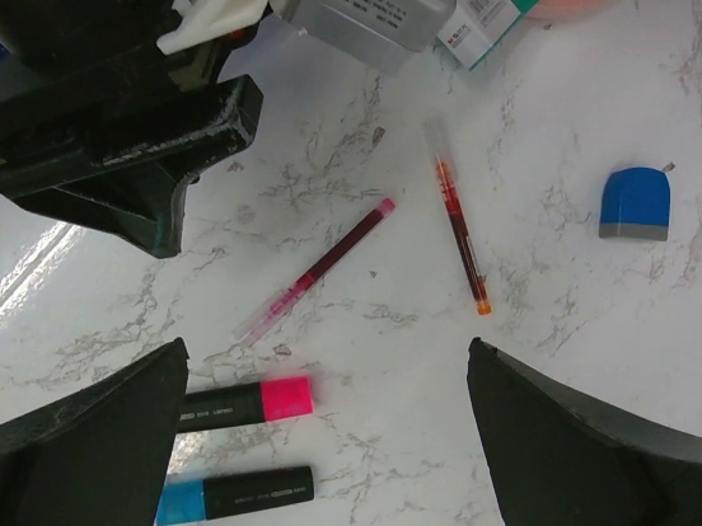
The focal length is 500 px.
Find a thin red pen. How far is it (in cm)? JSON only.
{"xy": [434, 128], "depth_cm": 35.0}
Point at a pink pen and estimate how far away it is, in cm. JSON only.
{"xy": [262, 322], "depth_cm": 33.8}
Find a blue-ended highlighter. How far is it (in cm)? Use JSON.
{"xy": [234, 494], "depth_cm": 32.8}
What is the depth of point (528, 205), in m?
0.364
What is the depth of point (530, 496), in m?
0.103
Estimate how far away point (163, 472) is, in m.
0.130
